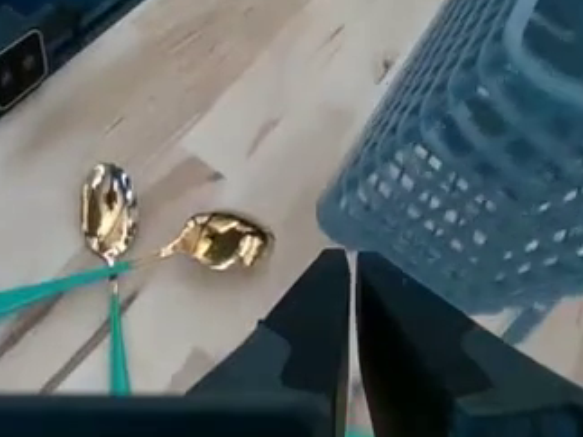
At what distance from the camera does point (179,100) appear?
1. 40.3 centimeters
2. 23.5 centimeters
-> 1
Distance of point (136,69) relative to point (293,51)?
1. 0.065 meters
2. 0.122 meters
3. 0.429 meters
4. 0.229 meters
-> 2
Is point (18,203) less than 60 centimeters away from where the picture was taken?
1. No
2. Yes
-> 2
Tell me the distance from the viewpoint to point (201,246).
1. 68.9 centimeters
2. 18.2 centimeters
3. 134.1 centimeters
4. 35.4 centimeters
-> 4
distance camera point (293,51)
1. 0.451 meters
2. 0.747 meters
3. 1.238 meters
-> 1
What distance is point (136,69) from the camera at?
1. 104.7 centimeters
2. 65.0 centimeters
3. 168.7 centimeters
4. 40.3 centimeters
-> 4
